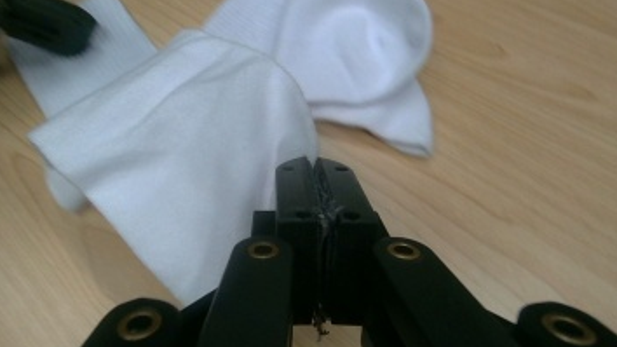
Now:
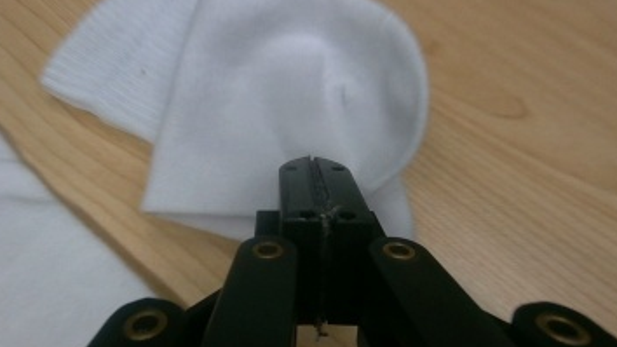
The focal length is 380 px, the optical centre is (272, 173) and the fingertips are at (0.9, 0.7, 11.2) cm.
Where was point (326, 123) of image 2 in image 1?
[370, 55]
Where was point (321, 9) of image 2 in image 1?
out of view
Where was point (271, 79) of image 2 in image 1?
[334, 33]
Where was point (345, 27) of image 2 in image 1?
[379, 0]
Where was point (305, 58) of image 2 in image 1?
[355, 19]
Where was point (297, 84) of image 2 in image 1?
[350, 36]
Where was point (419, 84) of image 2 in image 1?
[426, 21]
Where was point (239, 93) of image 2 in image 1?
[316, 41]
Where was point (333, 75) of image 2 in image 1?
[373, 29]
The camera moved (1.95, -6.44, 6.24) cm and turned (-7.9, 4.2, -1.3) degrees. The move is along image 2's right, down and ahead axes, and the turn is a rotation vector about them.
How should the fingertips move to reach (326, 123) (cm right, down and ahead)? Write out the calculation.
Same point in image 1: (370, 55)
Lens distortion: small
Without the rotation = (370, 55) rotated by (7.9, -4.2, 1.3) degrees = (349, -1)
Disparity in y = -1 - 123 = -124 px
Pixels from centre = -1 - 173 = -174 px
Depth = (focal length · move down - pixels from centre · move ahead) / disparity = (380 · (-6.44) - (-174) · 6.24) / (-124) = (-2447.2 - (-1085.76)) / (-124) = -1361.44 / (-124) = 11.0 cm
Right of the camera = (x - centre x) · depth / focal length = (326 - 272) · 11.0 / 380 = 1.6 cm
Down from the camera = (y - centre y) · depth / focal length = (123 - 173) · 11.0 / 380 = -1.4 cm
From the fingertips = (right, down, depth) - fingertips = (1.6, -1.4, 11.0) - (0.9, 0.7, 11.2) = (0.7, -2.1, -0.2) cm
Between the fingers? no
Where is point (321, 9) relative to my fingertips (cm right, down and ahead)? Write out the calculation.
Same point in image 1: out of view, so can't triangulate
Depth by eye ≈ 11.2 cm
Right of the camera = (x - centre x) · depth / focal length = (321 - 272) · 11.2 / 380 = 1.4 cm
Down from the camera = (y - centre y) · depth / focal length = (9 - 173) · 11.2 / 380 = -4.8 cm
From the fingertips = (right, down, depth) - fingertips = (1.4, -4.8, 11.2) - (0.9, 0.7, 11.2) = (0.5, -5.5, 0.0) cm
Between the fingers? no
